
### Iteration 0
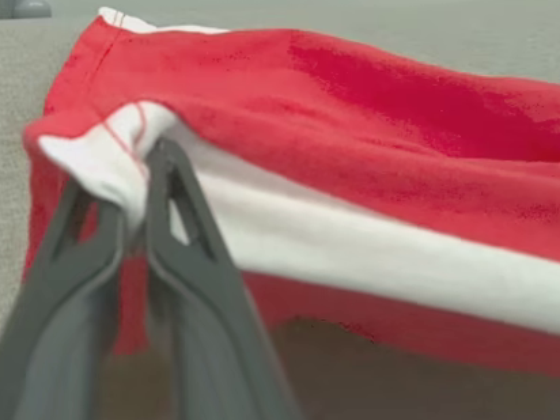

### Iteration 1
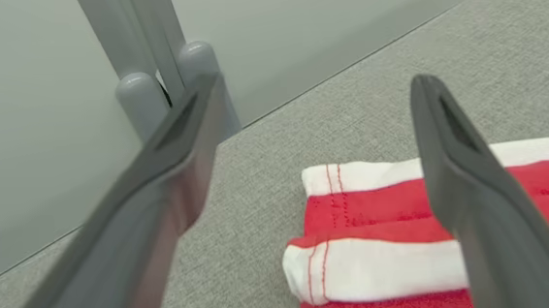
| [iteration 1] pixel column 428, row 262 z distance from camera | 0.167 m |
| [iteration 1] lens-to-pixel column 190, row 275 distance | 0.195 m |
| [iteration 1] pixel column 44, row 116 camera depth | 0.453 m |
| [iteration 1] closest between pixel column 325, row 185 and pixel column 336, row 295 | pixel column 336, row 295 |
